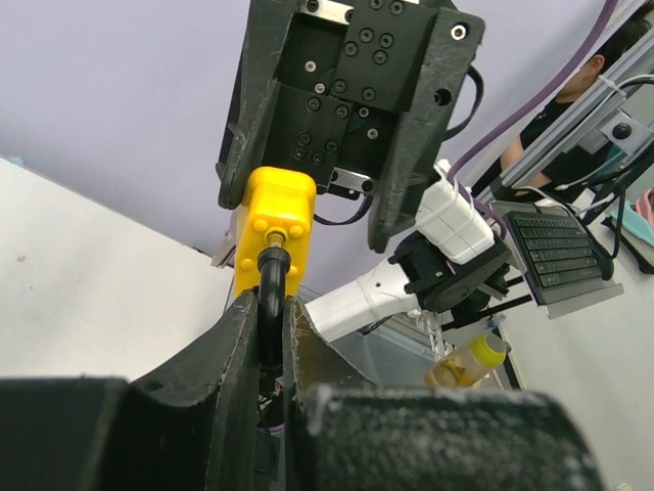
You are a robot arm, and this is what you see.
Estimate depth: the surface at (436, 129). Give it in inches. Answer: 7.6
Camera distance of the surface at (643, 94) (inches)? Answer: 25.3
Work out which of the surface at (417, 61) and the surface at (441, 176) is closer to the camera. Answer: surface at (417, 61)
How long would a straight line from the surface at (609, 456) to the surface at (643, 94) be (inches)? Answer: 79.2
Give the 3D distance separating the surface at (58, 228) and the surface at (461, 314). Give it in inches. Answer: 60.1
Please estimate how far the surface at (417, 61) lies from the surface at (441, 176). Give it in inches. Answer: 8.8
